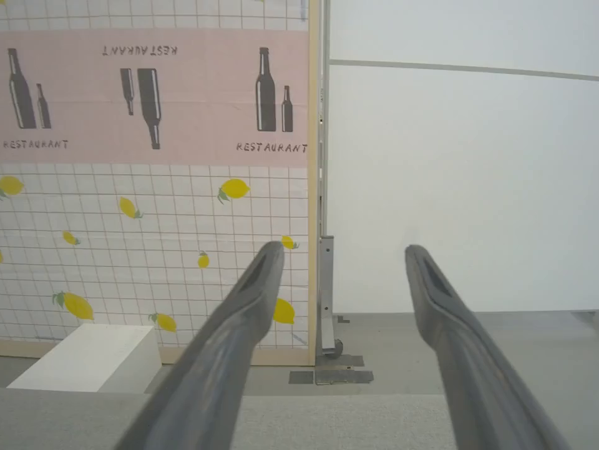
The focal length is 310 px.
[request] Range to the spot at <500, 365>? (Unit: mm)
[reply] Roughly 62 mm.
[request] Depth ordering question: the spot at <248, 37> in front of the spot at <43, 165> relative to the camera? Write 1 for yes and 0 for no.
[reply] 1
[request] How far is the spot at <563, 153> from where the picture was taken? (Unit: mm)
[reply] Roughly 871 mm.
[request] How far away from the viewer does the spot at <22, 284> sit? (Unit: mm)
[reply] Roughly 959 mm.
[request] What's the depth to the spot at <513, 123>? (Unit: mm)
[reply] Roughly 864 mm.
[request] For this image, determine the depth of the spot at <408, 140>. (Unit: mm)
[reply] Roughly 910 mm.
